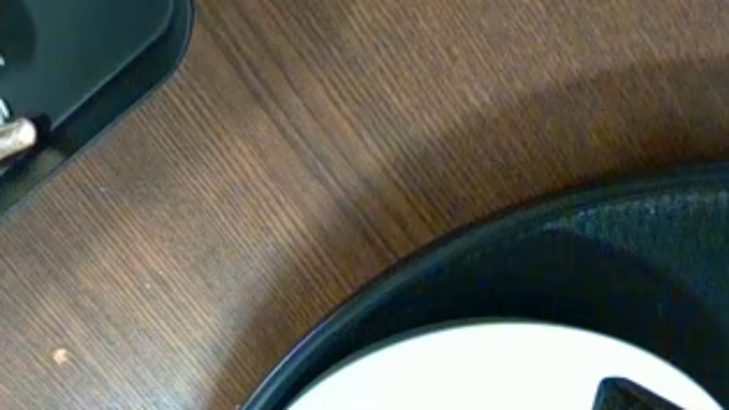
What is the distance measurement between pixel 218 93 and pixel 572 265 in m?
0.132

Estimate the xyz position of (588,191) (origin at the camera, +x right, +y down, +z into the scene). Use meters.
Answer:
(0.070, -0.005, 0.256)

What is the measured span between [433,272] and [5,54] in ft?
0.518

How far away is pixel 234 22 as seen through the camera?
0.771 feet

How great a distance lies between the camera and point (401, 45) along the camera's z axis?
0.245 m

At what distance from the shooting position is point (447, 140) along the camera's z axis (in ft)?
0.843

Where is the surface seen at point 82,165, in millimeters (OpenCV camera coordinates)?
(-95, -13, 242)

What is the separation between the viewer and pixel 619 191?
25.7 centimetres

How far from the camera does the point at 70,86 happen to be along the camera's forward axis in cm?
23.2

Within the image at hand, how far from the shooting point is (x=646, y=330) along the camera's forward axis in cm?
28.2

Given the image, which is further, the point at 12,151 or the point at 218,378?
the point at 218,378

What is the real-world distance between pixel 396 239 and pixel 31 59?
0.448ft

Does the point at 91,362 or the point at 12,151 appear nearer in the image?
the point at 12,151

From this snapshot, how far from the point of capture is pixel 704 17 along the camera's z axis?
0.256 m

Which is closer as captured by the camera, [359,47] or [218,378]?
[359,47]

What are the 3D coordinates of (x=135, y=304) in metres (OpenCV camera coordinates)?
(-0.081, 0.036, 0.260)

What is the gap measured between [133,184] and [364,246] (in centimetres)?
8.2

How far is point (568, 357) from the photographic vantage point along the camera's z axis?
27.3cm

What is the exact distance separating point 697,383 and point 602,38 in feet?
0.421

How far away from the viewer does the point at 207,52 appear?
0.237 m
